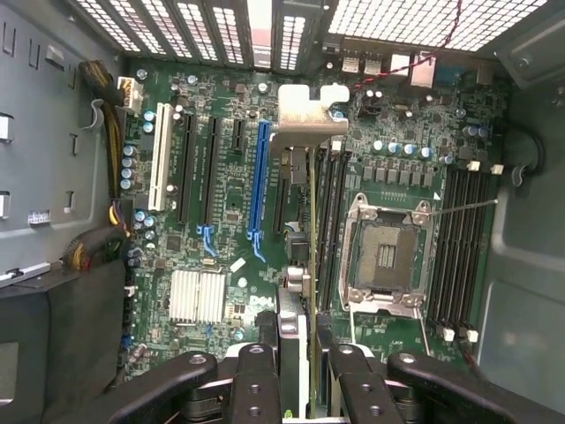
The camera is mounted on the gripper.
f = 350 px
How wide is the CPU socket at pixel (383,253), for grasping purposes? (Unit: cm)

7.7 centimetres

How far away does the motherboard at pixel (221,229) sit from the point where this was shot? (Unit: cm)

29.5 centimetres

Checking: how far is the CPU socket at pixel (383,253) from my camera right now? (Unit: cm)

30.0 centimetres

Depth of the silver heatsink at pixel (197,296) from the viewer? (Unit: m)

0.292 metres

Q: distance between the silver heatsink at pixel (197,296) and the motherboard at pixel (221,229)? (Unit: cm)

6.0 centimetres

